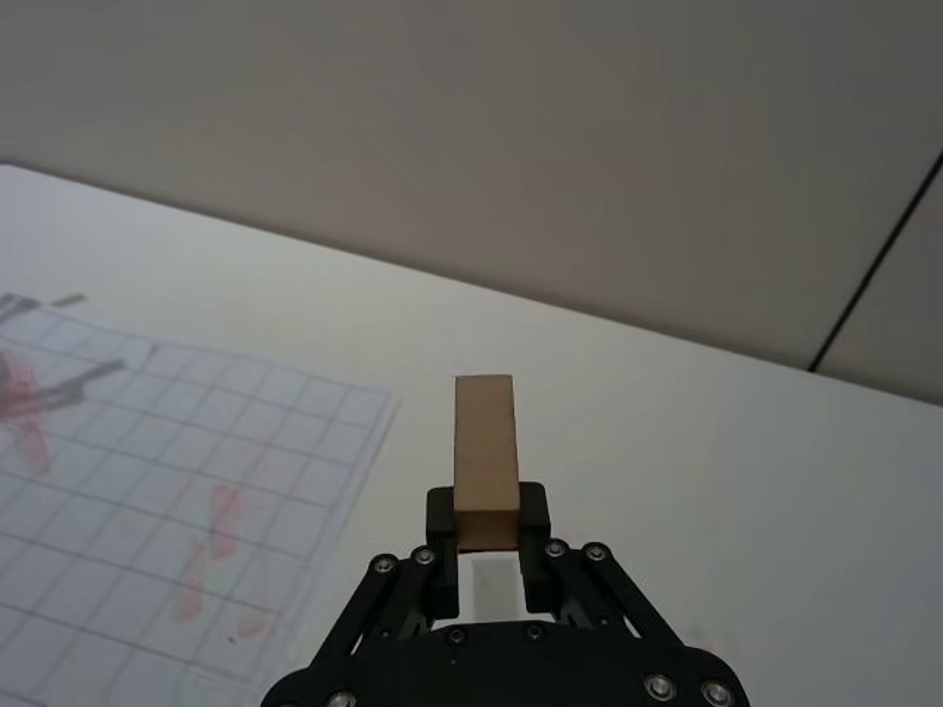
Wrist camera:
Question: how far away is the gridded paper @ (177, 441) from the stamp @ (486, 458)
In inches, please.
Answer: It's about 9.0 inches.

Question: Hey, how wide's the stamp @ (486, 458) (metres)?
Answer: About 0.018 metres across.

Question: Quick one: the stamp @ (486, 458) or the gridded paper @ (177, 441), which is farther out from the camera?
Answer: My answer is the gridded paper.

